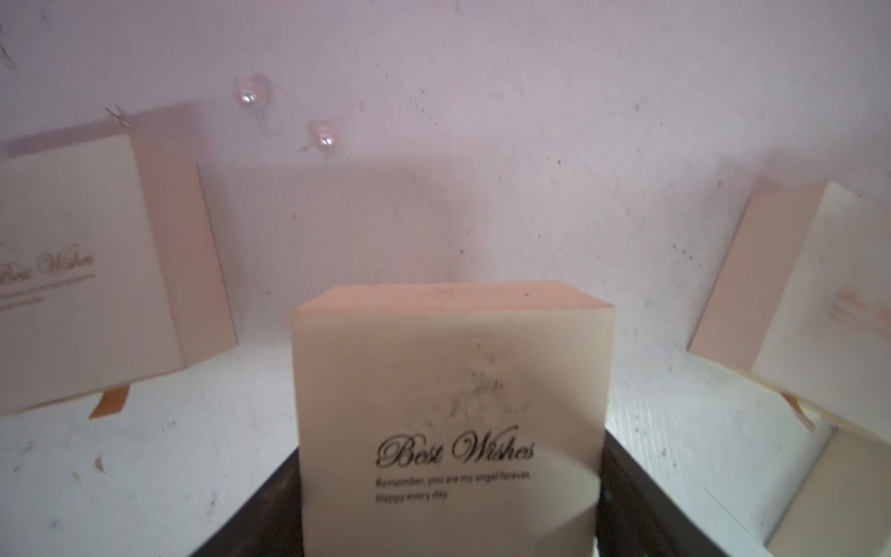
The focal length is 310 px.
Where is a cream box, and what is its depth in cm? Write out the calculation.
Position in the image: (448, 385)
Opposite edges: (297, 419), (605, 419)
Apparent size = 605 - 297 = 308 px
Real size ≈ 7.8 cm
Distance from the camera = focal length · real size / apparent size = 310 · 7.8 / 308 = 7.9 cm
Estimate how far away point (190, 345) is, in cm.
13.1
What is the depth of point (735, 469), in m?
0.176
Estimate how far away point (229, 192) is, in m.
0.160
